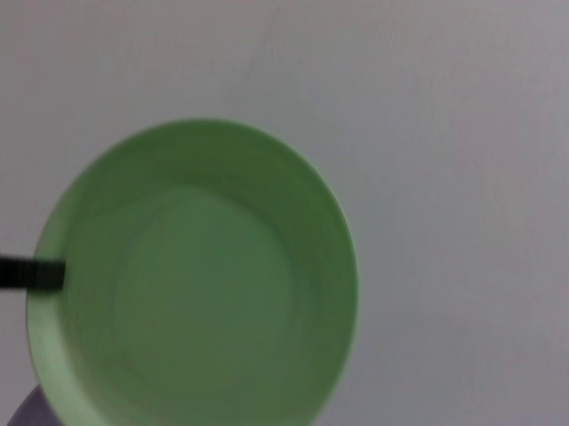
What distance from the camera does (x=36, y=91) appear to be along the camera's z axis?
0.687 metres

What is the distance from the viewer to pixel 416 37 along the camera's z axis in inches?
25.64

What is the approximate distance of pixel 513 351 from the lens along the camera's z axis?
52.7 cm

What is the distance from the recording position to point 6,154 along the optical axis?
661mm

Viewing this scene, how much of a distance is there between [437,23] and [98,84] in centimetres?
42.5

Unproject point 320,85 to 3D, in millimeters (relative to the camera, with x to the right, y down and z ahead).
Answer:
(36, -156, 652)

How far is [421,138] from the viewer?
24.10 inches

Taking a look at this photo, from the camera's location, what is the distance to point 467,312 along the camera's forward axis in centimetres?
54.6

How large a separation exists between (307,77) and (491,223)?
0.900ft

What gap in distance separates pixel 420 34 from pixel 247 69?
0.213m

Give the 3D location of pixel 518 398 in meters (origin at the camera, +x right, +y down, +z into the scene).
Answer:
(0.216, 0.174, 0.514)

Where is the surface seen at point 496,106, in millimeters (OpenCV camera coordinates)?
(231, -122, 610)

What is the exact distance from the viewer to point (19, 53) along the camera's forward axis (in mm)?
700

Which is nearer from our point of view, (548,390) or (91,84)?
(548,390)

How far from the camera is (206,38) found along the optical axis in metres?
0.680

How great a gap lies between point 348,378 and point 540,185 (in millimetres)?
286

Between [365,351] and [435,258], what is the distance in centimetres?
12.1

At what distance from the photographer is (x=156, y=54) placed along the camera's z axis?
0.679 metres

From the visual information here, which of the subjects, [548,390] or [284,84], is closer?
[548,390]

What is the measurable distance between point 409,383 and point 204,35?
0.476 m
